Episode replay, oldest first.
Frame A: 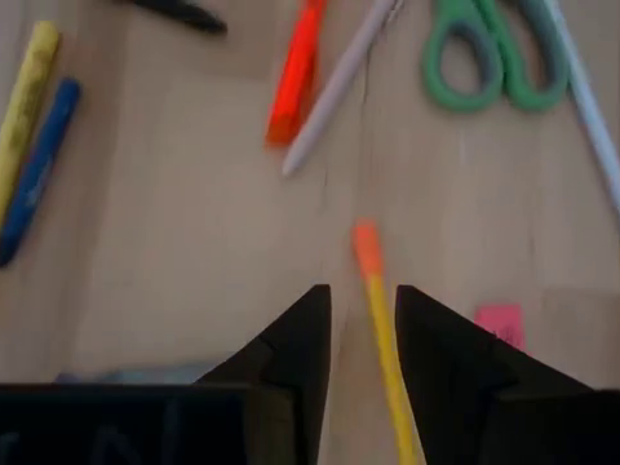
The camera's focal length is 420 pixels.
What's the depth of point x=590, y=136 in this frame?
20.4 centimetres.
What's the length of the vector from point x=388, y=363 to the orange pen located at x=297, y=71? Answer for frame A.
13.9 centimetres.
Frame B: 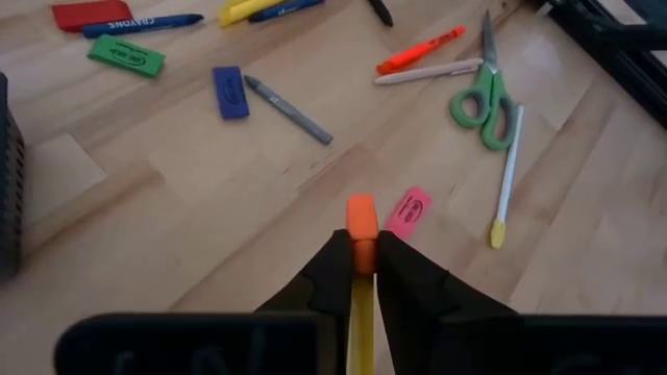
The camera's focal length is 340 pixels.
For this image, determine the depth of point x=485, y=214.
31.1 centimetres.
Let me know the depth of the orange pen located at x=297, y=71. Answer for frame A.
19.6 centimetres.
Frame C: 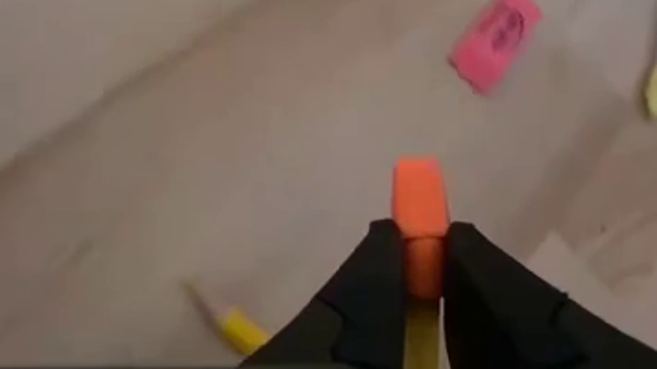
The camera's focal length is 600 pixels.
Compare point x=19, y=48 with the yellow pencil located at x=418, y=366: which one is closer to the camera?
The yellow pencil located at x=418, y=366.
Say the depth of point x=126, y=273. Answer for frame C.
17.4 centimetres.
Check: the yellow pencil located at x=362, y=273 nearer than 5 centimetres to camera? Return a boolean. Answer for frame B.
False
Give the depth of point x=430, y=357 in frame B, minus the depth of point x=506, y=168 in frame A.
-13.9 centimetres.
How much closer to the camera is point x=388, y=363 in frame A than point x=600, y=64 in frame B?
27.8 centimetres.
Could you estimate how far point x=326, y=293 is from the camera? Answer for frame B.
6.5 centimetres.
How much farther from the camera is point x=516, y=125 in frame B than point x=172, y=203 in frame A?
16.4 centimetres.
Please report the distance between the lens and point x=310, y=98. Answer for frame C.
20.7 centimetres.
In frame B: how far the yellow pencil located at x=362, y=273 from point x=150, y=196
18.3 centimetres.
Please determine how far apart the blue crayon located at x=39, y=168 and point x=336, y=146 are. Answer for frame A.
13.1 centimetres.
